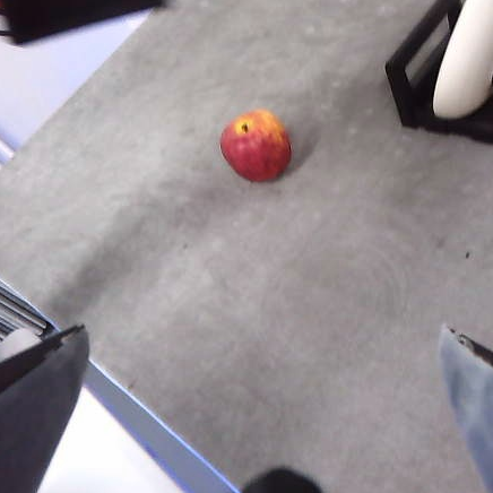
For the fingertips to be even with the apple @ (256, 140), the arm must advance 0.416 meters.
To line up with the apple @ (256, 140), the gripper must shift left.
